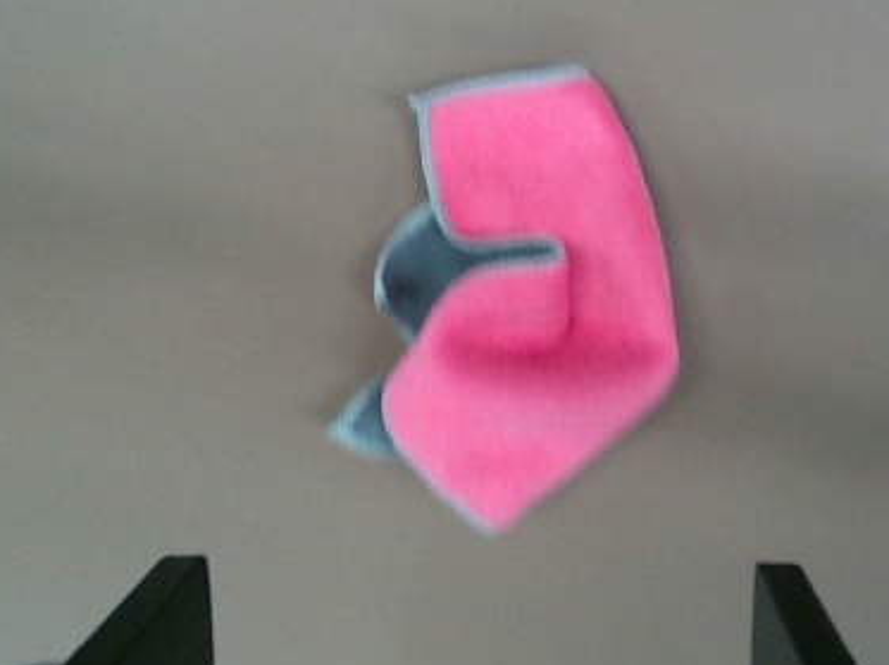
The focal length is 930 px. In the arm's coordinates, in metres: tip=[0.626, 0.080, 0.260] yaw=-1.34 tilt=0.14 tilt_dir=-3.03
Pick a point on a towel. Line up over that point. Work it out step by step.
Towel: pixel (523, 282)
Where the gripper would land: (530, 234)
Gap right in the image ≈ -0.003 m
Gap up in the image ≈ -0.019 m
Image right, in the arm's axes = (cos(yaw), sin(yaw)) = (cos(-1.34), sin(-1.34)) = (0.229, -0.973)
Image up, in the arm's axes = (-sin(yaw), cos(yaw)) = (0.973, 0.229)
Move = gap right × image right + gap up × image up = -0.003 × (0.229, -0.973) + (-0.019) × (0.973, 0.229) = (-0.019, -0.001) m
Goal = tip + move = (0.626, 0.080) + (-0.019, -0.001) = (0.607, 0.079) m
Length of the move = √((-0.019)² + (-0.001)²) = 0.019 m
Lined up before the move (within 0.02 m)? 0.019 < 0.02, so yes
